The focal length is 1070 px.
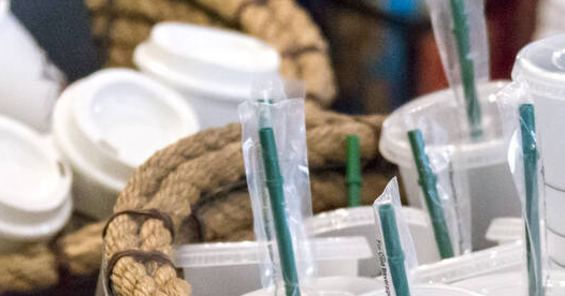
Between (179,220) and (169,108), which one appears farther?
(169,108)

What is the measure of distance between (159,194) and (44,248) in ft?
0.57

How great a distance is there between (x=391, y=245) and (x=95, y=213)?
0.58m

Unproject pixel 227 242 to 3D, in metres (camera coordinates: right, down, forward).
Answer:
(-0.04, 0.08, 0.88)

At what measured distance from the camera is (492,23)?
2.17 m

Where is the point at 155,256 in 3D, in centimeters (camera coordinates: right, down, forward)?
(-9, 8, 75)

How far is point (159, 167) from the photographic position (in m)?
0.90

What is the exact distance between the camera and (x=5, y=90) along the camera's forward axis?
1263 millimetres

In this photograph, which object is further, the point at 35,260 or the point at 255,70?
the point at 255,70

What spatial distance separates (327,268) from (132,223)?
0.16 meters

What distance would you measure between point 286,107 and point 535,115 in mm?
180

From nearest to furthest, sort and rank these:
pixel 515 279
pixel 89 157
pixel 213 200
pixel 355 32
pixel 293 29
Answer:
pixel 515 279 → pixel 213 200 → pixel 89 157 → pixel 293 29 → pixel 355 32

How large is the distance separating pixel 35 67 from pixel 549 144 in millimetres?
717

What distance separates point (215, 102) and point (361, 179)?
303 millimetres

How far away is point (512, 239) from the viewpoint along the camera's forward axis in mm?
854

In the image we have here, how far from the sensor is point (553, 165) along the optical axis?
2.58 ft

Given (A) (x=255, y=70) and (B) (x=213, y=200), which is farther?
(A) (x=255, y=70)

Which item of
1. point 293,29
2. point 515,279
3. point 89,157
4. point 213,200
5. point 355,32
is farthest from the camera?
point 355,32

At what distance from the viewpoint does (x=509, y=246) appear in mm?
811

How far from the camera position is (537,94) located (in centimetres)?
76

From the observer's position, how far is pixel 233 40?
1301mm

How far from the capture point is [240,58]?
4.07ft

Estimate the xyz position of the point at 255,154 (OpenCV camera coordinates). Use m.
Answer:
(-0.02, 0.01, 0.78)
